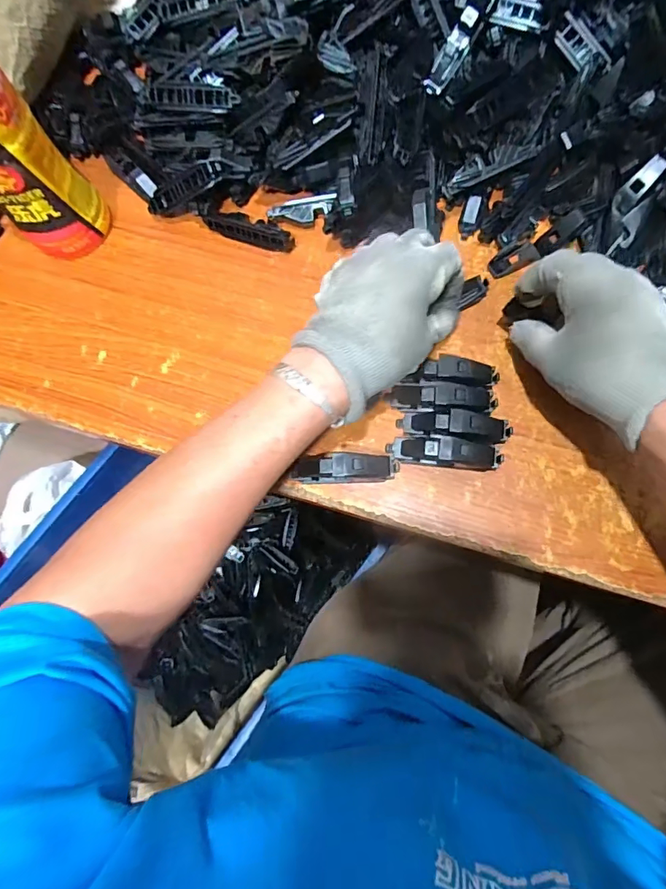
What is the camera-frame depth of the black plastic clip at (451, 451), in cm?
33.7
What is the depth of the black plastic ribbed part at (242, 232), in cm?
40.2
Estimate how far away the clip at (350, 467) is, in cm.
34.0
